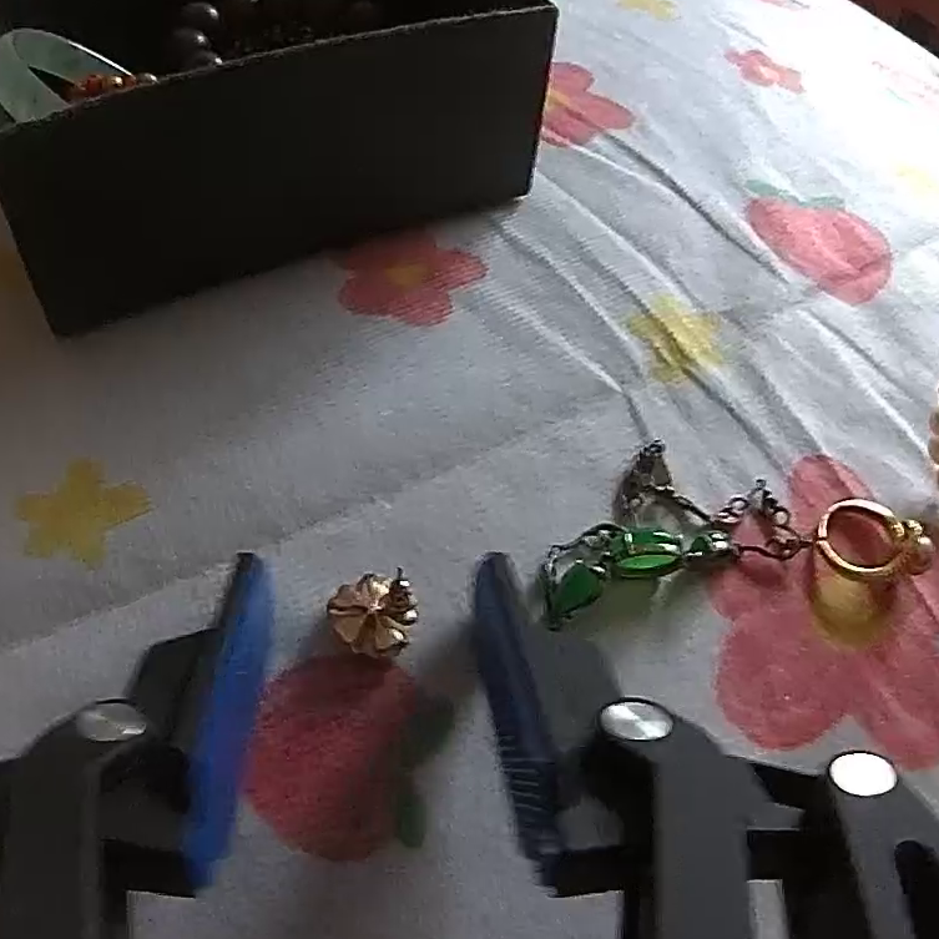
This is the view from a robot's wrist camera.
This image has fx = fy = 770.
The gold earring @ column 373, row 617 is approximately 1.5 cm in width.
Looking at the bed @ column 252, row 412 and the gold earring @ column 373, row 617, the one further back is the bed.
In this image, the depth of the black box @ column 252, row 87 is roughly 13.9 cm.
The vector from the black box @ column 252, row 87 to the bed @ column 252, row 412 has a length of 6.4 cm.
